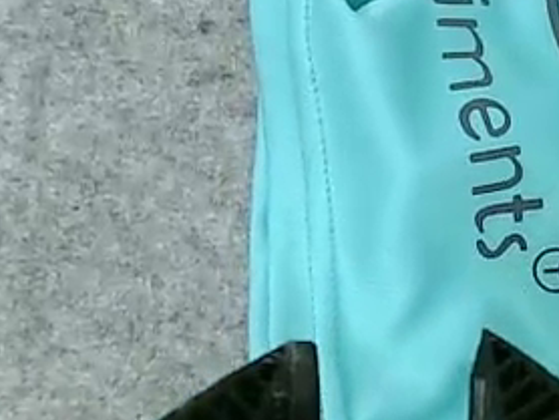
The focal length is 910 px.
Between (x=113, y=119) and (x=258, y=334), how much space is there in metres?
0.068

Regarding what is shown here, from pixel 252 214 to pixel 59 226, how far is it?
5.0cm

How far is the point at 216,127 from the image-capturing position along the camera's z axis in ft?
0.801

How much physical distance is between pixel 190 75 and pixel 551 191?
0.323ft

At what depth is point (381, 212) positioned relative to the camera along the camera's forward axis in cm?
21.6

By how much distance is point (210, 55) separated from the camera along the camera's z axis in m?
0.245

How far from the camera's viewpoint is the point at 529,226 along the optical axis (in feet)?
0.711

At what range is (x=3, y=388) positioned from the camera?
0.782 ft

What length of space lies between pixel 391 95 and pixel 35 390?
11.7 centimetres

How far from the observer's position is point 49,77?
244mm

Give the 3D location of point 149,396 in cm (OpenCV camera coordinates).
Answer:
(-3.3, 4.8, 23.9)

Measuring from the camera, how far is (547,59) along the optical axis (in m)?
0.225

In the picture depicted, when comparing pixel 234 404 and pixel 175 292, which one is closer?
pixel 234 404

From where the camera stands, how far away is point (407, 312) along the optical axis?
213 millimetres

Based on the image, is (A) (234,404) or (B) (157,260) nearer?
(A) (234,404)

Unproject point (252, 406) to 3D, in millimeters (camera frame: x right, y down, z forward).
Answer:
(-3, 25, 117)

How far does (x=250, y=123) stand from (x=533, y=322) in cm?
9.0

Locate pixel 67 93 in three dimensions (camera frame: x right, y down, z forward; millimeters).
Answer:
(-55, -30, 244)

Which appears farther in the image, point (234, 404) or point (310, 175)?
point (310, 175)

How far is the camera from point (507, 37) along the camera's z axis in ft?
0.740

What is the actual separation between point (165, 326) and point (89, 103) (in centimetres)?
6.1
